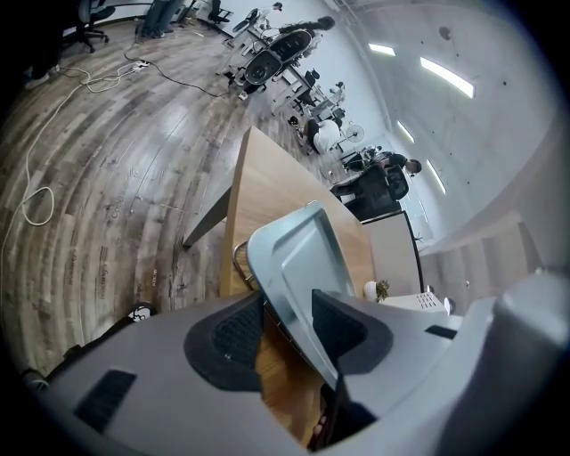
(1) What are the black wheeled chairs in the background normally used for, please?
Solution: Sitting at a desk
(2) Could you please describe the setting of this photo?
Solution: It is a large indoor room with white walls, office chairs and several people working in the background.
(3) Does the surface at (x=295, y=178) lie farther from the camera than the surface at (x=171, y=285)?
Solution: no
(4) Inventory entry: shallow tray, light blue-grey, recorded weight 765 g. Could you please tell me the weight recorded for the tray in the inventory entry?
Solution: The recorded weight of the tray is 765 g.
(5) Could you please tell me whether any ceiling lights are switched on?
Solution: Yes, they are on.
(6) Camera distance of the point @ (x=238, y=261)?
Solution: 0.116 metres
(7) Length of the straight line joining the surface at (x=322, y=109) and the point @ (x=238, y=261)?
Solution: 4.167 metres
